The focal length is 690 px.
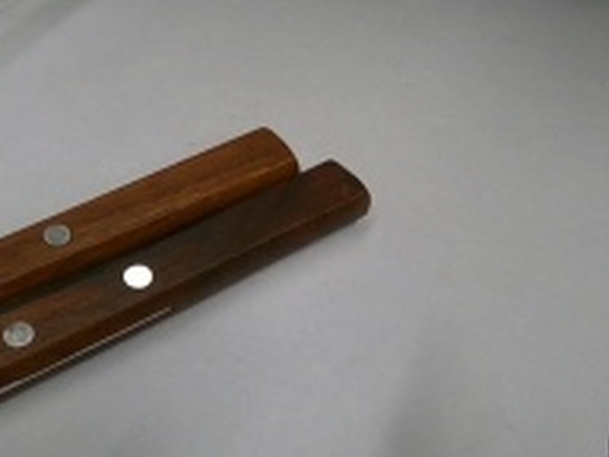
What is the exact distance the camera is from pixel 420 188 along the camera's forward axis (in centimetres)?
18.8

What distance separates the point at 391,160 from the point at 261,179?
4.4 cm

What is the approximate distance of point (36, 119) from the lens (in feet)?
0.583

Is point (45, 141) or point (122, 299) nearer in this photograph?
point (122, 299)

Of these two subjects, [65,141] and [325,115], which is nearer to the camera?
[65,141]

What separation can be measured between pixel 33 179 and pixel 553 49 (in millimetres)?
176

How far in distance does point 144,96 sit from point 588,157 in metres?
0.127

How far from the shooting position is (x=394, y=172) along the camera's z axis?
190 millimetres

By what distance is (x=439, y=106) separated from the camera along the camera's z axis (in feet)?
0.700

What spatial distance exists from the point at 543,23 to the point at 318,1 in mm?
79

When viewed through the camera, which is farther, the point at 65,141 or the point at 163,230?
the point at 65,141

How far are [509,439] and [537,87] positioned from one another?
0.417ft

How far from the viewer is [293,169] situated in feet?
0.557

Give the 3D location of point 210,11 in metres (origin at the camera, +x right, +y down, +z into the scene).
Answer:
(-0.031, -0.070, 0.226)

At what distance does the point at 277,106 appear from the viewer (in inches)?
7.85

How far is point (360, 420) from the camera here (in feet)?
0.452

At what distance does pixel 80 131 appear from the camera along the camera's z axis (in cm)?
17.8

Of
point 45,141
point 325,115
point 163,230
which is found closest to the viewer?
point 163,230

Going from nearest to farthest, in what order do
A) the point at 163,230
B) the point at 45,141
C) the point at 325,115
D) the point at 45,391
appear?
the point at 45,391 → the point at 163,230 → the point at 45,141 → the point at 325,115

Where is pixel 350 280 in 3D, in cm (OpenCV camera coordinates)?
(1.0, 1.2, 16.2)

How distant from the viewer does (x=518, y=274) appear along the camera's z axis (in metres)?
0.174

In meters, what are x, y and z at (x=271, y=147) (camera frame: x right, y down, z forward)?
(-0.009, -0.019, 0.171)

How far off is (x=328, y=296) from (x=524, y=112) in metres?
0.099
